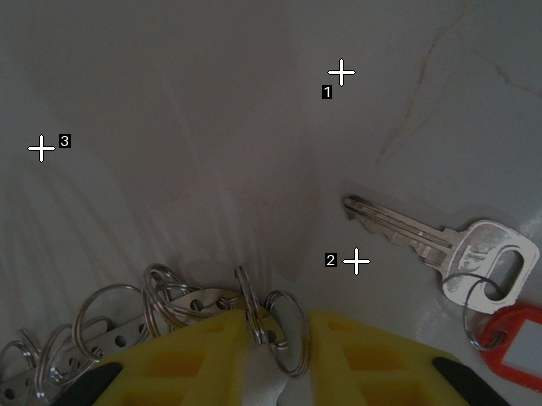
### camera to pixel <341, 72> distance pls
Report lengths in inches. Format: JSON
{"value_in": 3.6}

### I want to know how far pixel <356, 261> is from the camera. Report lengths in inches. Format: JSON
{"value_in": 3.8}

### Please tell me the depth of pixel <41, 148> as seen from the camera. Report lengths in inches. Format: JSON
{"value_in": 4.3}

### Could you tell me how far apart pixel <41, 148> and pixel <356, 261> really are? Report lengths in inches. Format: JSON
{"value_in": 4.2}

